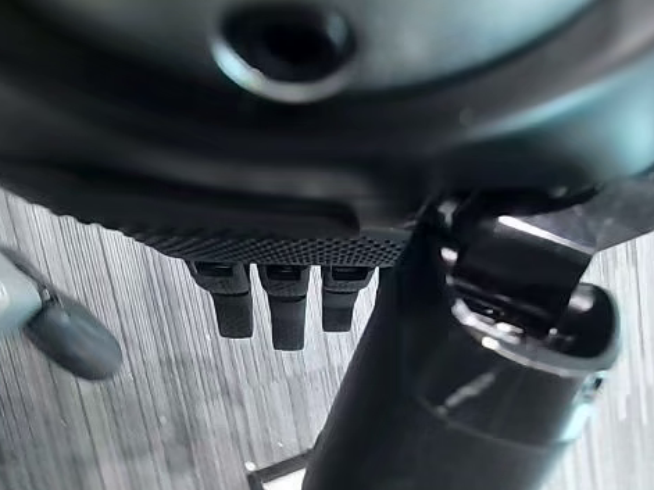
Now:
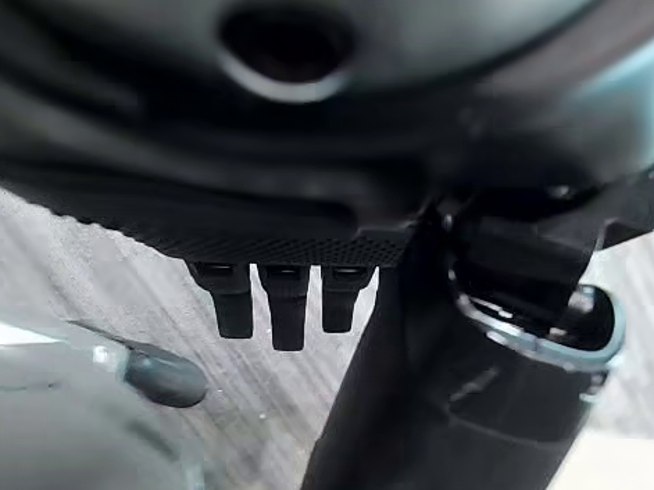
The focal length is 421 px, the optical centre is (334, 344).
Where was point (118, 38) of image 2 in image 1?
on the gripper
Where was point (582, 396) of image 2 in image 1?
on the gripper
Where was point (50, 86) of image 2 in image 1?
on the gripper
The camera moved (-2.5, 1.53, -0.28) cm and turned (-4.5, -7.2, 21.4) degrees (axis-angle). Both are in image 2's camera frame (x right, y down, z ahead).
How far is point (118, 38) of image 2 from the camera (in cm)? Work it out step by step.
Same point in image 1: it moves with the camera, so can't triangulate
Depth ≈ 4.2 cm
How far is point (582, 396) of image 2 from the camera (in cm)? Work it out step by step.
Same point in image 1: it moves with the camera, so can't triangulate
Depth ≈ 6.2 cm
